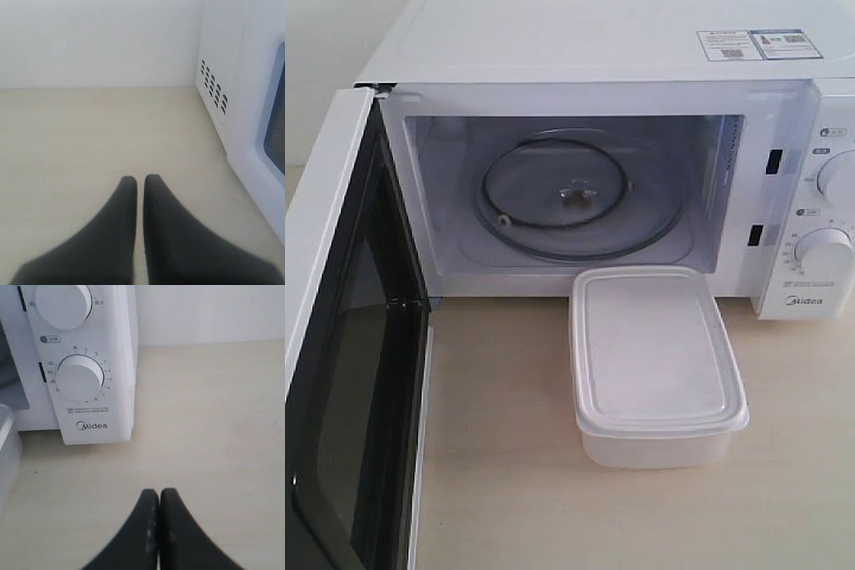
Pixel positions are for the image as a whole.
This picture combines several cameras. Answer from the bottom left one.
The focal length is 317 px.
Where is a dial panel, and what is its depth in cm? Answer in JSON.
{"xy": [82, 375], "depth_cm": 31.4}
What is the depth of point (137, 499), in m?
0.337
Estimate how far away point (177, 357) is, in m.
0.622
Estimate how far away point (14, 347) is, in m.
0.313
